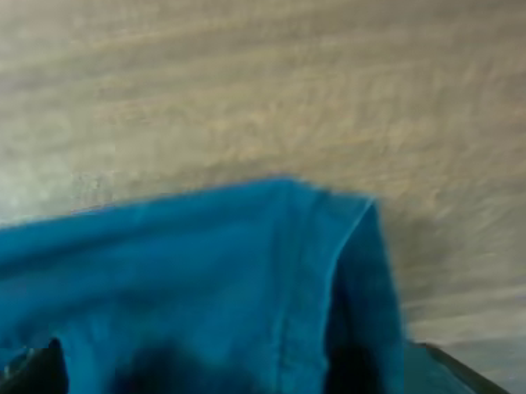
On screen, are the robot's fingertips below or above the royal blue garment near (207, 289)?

Below

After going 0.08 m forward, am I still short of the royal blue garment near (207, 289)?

No

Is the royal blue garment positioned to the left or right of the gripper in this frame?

Left

